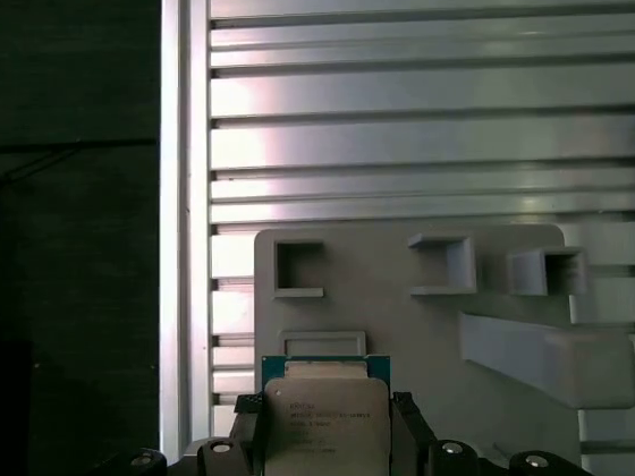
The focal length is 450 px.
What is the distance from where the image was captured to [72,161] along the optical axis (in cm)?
118.4

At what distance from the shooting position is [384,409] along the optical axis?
0.15m

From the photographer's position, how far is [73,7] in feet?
4.08

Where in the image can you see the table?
(416, 129)

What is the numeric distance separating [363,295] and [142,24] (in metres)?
1.23

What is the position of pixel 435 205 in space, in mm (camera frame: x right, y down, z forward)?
(85, -23, 329)

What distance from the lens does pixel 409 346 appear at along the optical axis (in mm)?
311

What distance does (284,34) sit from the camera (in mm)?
342

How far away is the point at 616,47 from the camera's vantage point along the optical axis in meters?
0.34

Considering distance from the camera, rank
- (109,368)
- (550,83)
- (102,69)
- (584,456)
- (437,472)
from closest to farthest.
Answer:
(437,472)
(584,456)
(550,83)
(109,368)
(102,69)

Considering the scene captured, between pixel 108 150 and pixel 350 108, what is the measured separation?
1044 millimetres

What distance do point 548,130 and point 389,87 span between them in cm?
12.1

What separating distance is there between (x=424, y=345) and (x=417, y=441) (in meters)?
0.20

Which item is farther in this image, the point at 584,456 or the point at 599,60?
the point at 599,60

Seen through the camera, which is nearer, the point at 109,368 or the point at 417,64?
the point at 417,64

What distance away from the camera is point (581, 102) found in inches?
13.32

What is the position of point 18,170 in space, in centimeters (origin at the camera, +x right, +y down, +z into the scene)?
(-73.5, -16.6, 106.7)

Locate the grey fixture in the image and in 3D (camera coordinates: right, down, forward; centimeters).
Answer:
(394, 299), at (5.3, 4.3, 31.4)

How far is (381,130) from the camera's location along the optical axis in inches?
13.16
